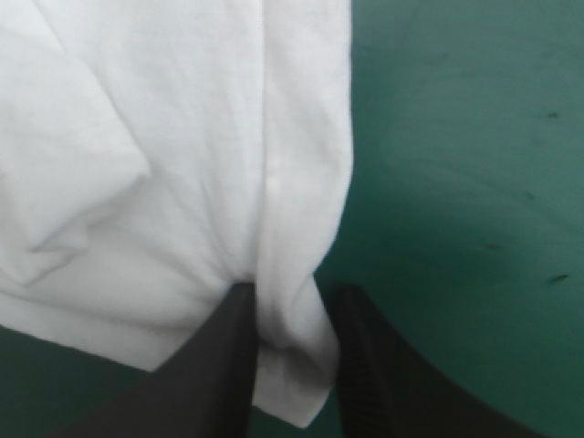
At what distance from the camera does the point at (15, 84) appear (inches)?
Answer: 4.2 in, roughly.
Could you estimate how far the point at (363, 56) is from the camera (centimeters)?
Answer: Maybe 10.2 cm.
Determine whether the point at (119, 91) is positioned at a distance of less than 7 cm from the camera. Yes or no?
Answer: no
